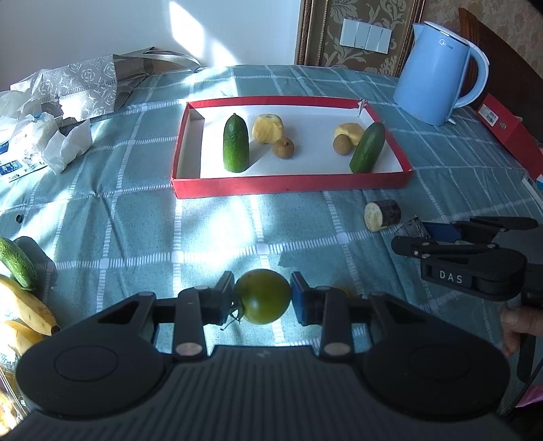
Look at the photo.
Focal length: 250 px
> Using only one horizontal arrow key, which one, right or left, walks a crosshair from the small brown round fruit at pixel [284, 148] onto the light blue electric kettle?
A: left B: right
B
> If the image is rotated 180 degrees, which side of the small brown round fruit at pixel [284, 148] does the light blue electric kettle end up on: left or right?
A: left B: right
A
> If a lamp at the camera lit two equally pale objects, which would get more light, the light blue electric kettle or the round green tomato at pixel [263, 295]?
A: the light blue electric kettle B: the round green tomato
B
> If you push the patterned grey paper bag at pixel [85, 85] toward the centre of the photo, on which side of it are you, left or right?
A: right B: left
B
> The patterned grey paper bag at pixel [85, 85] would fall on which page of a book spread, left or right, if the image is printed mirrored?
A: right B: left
A
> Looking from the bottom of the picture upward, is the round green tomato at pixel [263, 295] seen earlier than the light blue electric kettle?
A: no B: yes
B
